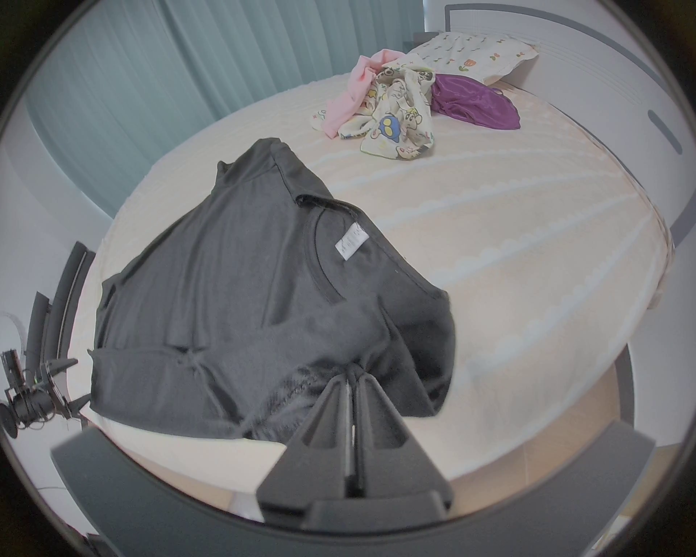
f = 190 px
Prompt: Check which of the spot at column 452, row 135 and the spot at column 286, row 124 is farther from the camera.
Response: spot at column 286, row 124

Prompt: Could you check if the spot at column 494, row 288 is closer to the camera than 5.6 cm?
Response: no

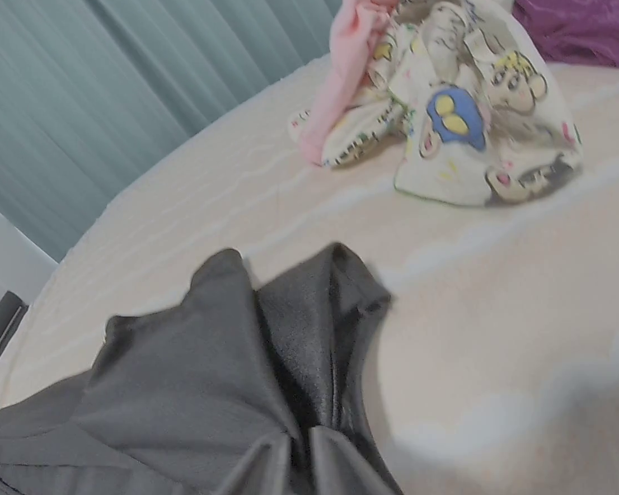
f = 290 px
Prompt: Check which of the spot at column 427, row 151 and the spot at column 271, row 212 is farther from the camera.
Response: spot at column 271, row 212

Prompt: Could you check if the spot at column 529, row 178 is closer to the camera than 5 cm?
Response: no

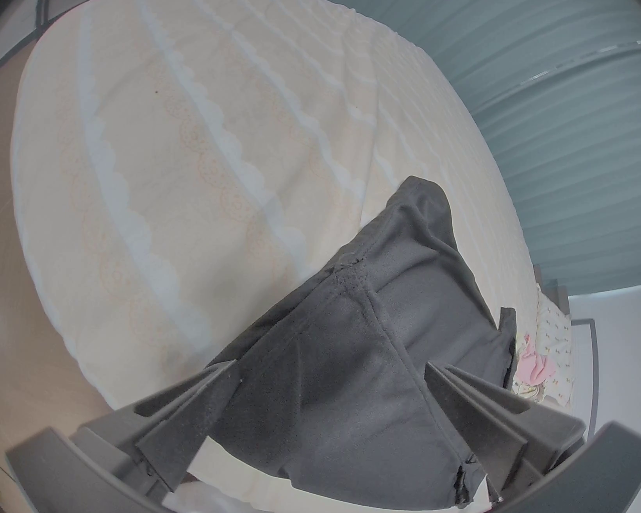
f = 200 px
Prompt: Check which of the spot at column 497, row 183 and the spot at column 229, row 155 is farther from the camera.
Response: spot at column 497, row 183

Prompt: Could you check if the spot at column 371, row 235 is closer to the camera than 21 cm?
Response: yes

